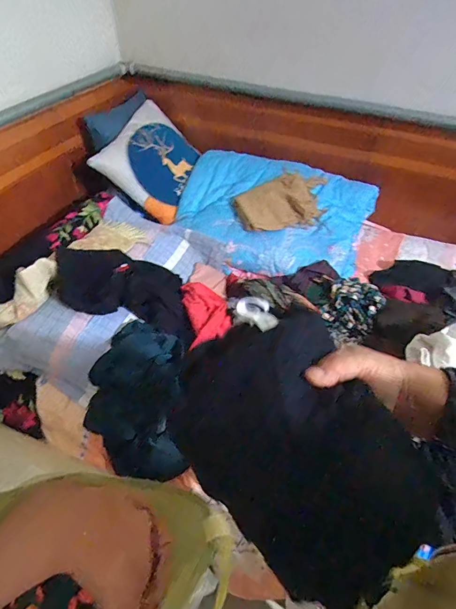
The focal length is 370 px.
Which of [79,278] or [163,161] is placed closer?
[79,278]

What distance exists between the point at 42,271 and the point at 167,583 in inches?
28.41

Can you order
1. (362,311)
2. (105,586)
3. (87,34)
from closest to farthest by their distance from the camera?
(105,586) < (362,311) < (87,34)

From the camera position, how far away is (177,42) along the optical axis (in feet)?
4.060

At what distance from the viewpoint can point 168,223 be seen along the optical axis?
49.98 inches

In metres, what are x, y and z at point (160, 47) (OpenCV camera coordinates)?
(-0.239, -0.910, 1.298)

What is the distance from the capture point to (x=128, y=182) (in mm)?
1245

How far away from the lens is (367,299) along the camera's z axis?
3.477 ft

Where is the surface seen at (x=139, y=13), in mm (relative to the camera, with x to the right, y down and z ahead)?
(-294, -965, 1218)

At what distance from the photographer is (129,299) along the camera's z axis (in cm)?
97.1

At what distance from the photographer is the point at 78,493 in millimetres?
561

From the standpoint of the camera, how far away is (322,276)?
1098 mm

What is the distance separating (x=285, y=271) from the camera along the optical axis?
3.759 ft

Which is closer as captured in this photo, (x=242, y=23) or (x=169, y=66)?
(x=242, y=23)

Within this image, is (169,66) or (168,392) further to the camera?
(169,66)

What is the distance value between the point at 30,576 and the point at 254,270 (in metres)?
0.907

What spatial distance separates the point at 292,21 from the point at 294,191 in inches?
17.39

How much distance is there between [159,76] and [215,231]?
0.701 meters

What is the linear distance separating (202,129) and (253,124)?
0.267 metres

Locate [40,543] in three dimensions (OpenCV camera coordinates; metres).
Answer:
(-0.264, 0.336, 0.514)

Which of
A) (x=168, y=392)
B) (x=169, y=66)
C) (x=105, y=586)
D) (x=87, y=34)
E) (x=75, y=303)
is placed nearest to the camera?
(x=105, y=586)

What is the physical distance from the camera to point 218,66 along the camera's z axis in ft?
4.155

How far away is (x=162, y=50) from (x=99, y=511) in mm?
1436
